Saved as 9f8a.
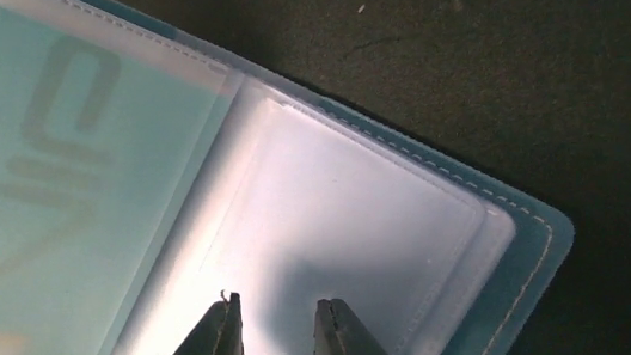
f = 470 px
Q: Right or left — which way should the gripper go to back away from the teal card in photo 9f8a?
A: right
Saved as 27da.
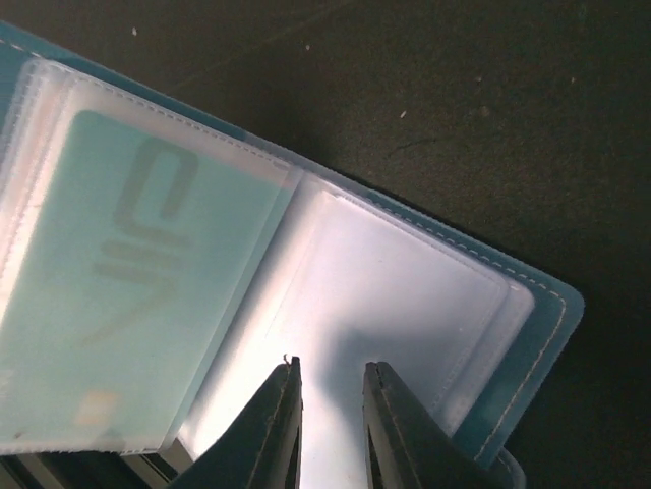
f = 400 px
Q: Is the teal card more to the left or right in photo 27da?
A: left
